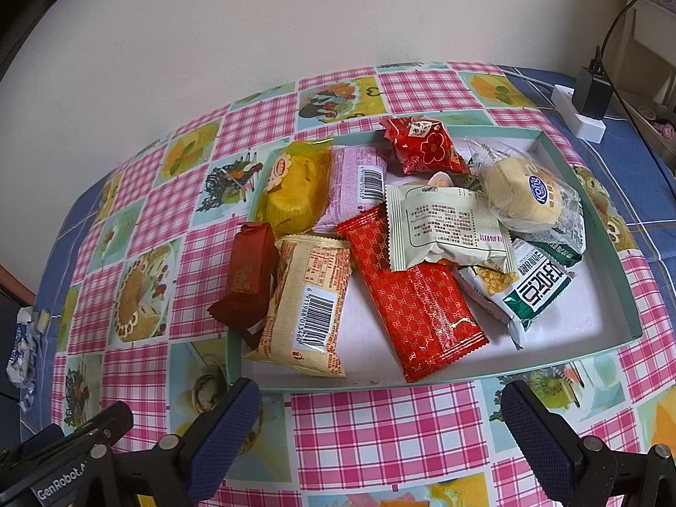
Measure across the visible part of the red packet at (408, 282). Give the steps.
Actual size ≈ 11.7 cm
Opposite edges: (371, 208), (448, 363)
Apparent size = √((448 - 371)² + (363 - 208)²) = 173 px
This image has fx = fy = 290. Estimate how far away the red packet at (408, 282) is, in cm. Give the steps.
Depth = focal length × actual size / apparent size = 290 × 11.7 / 173 = 19.6 cm
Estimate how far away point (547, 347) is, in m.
0.176
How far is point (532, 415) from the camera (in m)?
0.079
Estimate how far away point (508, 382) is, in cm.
17.3
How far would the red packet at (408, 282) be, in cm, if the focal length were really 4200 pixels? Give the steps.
Depth = focal length × actual size / apparent size = 4200 × 11.7 / 173 = 284.0 cm
